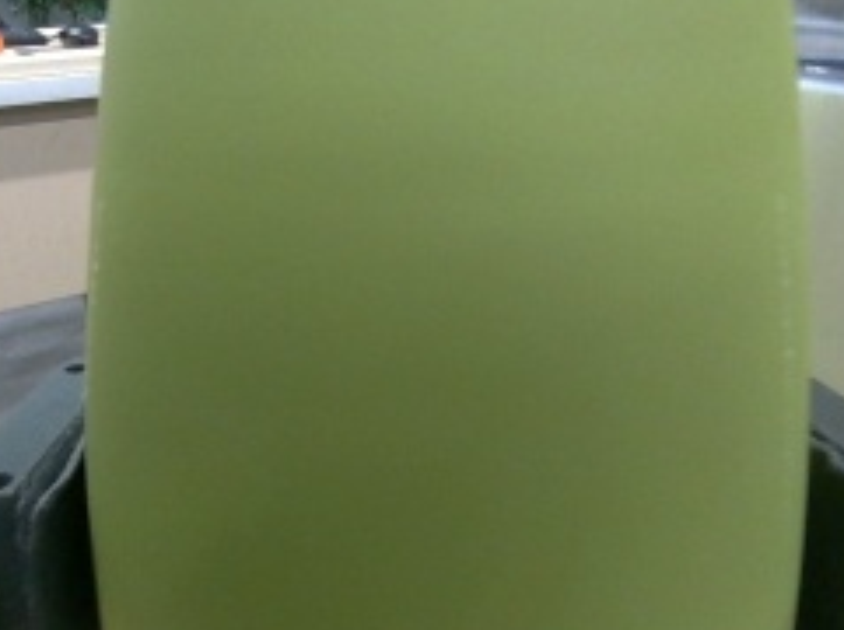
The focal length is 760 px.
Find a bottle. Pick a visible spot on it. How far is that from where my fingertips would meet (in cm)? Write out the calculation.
Where the fingertips would meet: at (418, 383), depth: about 11.4 cm
Bottle: at (450, 334), depth: about 5.7 cm
Ahead = object depth - fingertip depth = 5.7 - 11.4 = -5.7 cm
Right of the fingertips: about -0.2 cm
Down from the fingertips: about -0.7 cm
Total distance = sqrt(ahead^2 + right^2 + down^2) = sqrt((-5.7)^2 + (-0.2)^2 + (-0.7)^2) = 5.7 cm
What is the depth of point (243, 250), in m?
0.058
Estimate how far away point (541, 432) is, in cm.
5.9
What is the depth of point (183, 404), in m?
0.061
